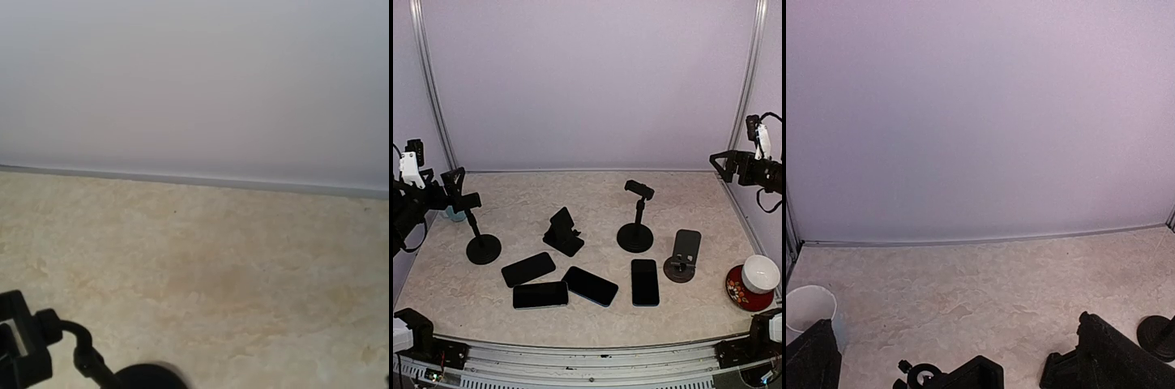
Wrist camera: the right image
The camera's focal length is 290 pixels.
The remaining forward travel before the fingers are even with the white cup near x=806, y=308 is 18.8 cm.
The lateral correction needed for the white cup near x=806, y=308 is to the left.
